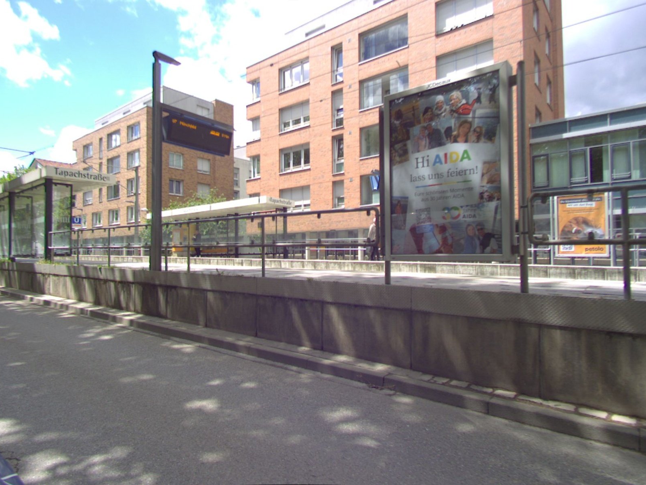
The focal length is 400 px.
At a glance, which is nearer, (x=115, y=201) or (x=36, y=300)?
(x=36, y=300)

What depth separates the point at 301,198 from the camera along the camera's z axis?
1056 inches

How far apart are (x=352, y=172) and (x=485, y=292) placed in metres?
20.6

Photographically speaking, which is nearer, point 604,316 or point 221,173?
point 604,316

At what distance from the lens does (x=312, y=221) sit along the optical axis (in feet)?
85.0

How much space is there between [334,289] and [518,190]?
2.24 metres

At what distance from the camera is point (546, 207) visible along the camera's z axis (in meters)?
3.76

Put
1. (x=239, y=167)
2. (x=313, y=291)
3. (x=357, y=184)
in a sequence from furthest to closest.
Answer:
(x=239, y=167), (x=357, y=184), (x=313, y=291)

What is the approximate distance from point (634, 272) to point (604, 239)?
361mm

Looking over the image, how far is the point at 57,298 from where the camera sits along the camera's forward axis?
1049 centimetres

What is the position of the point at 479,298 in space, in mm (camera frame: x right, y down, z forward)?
(1479, 518, 3938)

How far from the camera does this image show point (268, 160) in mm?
28473

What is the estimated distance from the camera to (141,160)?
39.1m

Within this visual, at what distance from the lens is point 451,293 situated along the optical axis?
4092mm

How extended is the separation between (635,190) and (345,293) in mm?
2842

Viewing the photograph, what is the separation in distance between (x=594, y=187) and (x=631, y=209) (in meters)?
0.31

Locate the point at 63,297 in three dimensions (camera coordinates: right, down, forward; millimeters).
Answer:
(-6830, 1396, 10149)

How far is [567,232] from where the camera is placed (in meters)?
3.63

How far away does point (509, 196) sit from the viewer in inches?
153

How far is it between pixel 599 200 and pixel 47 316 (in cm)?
969

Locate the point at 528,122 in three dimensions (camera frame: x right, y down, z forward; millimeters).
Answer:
(1922, -1094, 3928)

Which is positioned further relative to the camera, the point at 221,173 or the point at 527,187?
the point at 221,173

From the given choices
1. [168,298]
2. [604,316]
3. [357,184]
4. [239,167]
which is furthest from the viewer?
[239,167]
